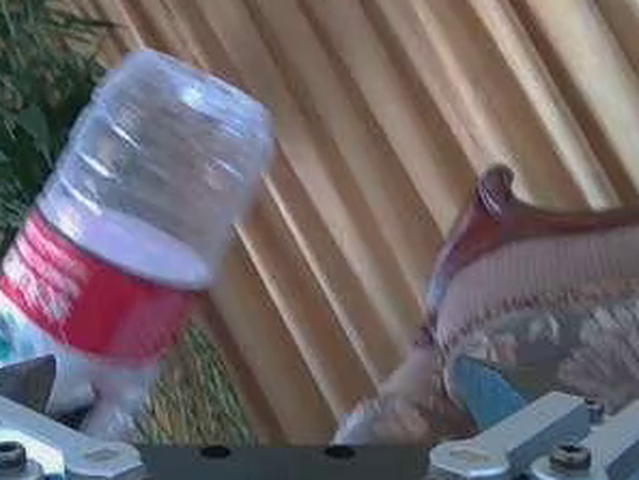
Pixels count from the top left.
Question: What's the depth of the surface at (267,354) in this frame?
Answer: Around 294.1 centimeters.

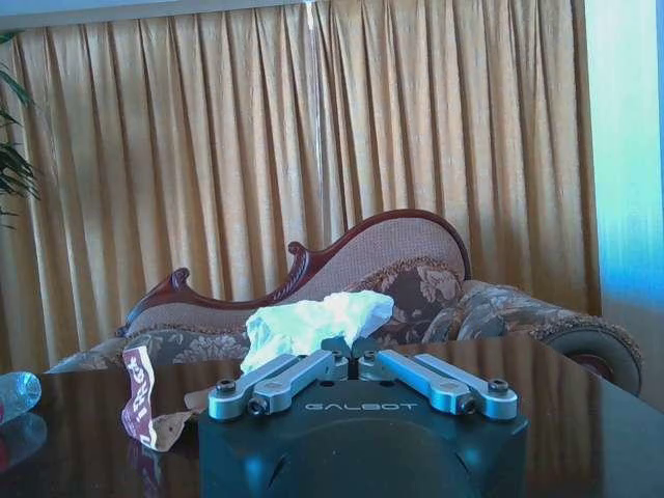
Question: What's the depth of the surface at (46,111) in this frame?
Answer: Around 241.8 centimeters.

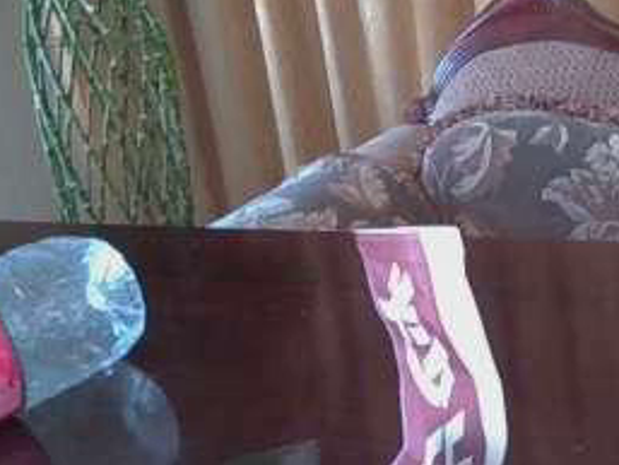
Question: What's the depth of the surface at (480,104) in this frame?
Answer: Around 153.9 centimeters.

